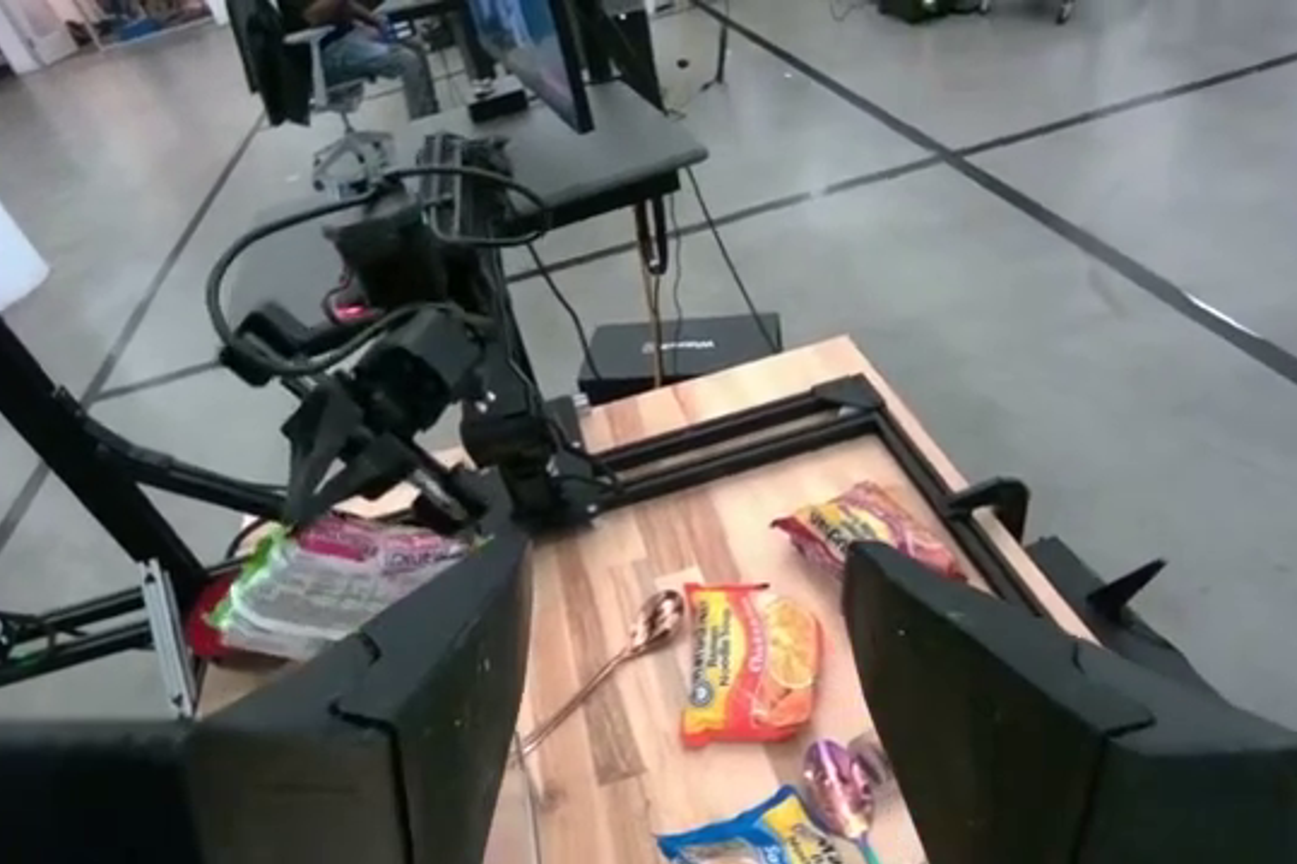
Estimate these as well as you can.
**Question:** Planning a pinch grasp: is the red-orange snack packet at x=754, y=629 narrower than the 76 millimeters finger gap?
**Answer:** No

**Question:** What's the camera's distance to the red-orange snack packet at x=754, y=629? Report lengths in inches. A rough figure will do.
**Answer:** 25 inches

